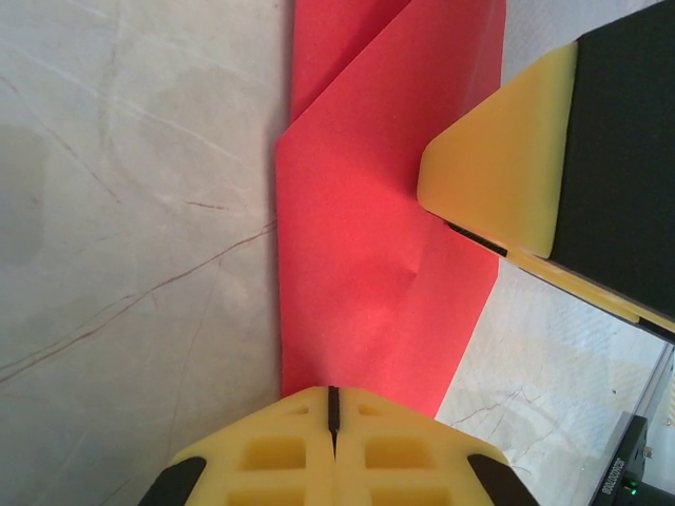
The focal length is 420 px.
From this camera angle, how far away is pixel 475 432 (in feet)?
0.526

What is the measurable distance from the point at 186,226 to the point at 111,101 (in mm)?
22

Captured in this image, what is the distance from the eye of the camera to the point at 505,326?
170 mm

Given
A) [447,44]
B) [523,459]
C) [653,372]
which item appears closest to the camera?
[447,44]

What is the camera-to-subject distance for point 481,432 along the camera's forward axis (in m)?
0.164

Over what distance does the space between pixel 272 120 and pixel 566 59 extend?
52mm

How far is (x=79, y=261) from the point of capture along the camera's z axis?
0.062m

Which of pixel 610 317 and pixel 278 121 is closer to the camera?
pixel 278 121

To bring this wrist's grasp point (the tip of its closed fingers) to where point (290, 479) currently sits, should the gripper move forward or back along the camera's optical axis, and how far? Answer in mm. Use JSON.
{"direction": "back", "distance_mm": 35}

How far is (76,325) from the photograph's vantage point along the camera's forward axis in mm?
62

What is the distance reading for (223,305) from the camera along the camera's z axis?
0.260 feet

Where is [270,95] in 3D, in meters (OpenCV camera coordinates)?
(-0.012, -0.031, 0.081)

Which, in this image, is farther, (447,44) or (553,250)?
(447,44)

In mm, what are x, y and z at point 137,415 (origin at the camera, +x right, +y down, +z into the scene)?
(-33, 28, 70)

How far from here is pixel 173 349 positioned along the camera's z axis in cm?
7.3

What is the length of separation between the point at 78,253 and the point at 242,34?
48 mm

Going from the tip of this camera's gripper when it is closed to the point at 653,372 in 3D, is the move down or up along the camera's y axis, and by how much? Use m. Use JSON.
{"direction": "down", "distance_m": 0.095}

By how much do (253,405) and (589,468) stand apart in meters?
0.317

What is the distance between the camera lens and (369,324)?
104mm

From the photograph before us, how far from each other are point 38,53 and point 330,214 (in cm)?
5.6

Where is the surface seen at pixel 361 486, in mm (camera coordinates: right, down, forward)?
(4, 31, 55)

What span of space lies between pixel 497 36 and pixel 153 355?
0.464 feet

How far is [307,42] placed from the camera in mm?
84

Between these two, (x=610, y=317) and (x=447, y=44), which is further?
(x=610, y=317)

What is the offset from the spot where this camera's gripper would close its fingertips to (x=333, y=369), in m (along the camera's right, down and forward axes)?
(0.000, -0.008, 0.004)

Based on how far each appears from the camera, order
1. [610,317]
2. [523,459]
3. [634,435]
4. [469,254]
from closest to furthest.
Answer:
[469,254], [523,459], [610,317], [634,435]

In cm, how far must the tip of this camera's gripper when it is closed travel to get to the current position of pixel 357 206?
4.7
